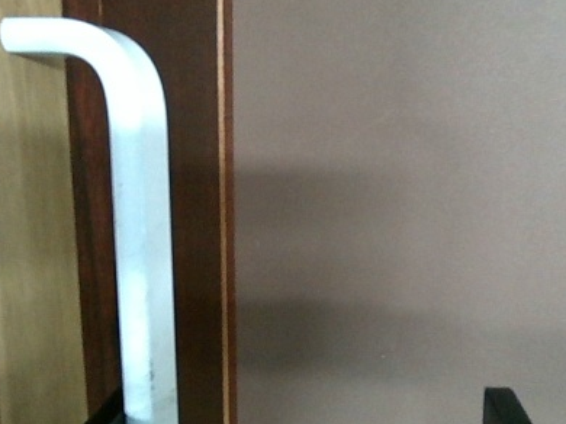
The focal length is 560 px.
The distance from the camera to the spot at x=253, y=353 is 29.9cm.
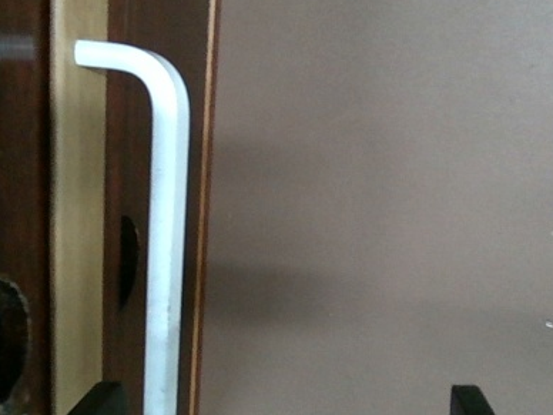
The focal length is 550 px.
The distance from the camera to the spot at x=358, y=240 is 31.5cm.
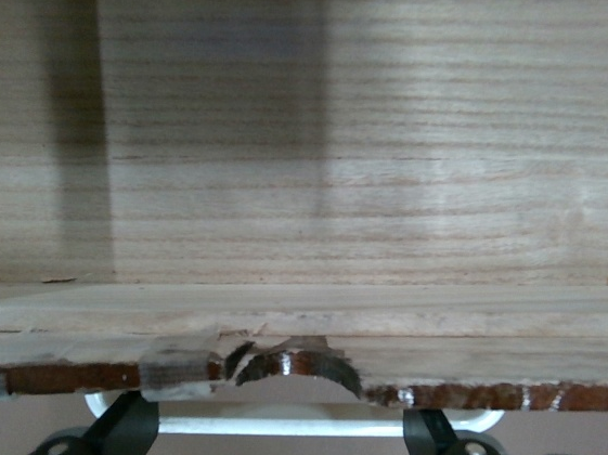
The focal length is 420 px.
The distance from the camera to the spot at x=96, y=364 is 11.0cm.
